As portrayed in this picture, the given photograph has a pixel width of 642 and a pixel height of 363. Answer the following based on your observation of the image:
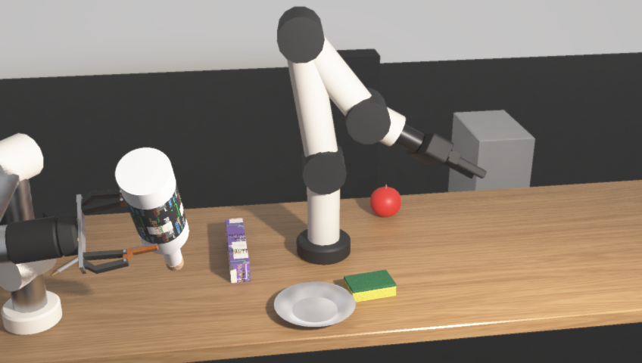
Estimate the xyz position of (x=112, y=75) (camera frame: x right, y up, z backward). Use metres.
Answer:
(-1.603, 0.817, -5.988)

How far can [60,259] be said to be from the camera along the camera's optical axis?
1.625 meters

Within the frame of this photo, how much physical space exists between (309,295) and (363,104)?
377mm

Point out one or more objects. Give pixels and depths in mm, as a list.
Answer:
- box (237, 250): 1570 mm
- plate (314, 304): 1459 mm

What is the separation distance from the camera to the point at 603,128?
4.880 metres

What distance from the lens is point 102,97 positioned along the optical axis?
5493 millimetres

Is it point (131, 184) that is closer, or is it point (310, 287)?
point (131, 184)

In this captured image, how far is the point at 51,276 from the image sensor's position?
156.1 cm

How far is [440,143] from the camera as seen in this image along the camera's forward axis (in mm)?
1510

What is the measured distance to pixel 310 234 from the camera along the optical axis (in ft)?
5.283

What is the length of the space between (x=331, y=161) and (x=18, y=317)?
24.94 inches

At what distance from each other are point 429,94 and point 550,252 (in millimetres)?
3962

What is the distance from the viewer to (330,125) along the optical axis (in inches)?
59.51

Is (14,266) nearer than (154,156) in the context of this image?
No

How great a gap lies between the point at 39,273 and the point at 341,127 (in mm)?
2397

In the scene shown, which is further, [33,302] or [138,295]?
[138,295]

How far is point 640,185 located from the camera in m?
1.953

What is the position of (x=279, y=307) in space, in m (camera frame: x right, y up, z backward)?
(-0.076, -0.231, -1.431)
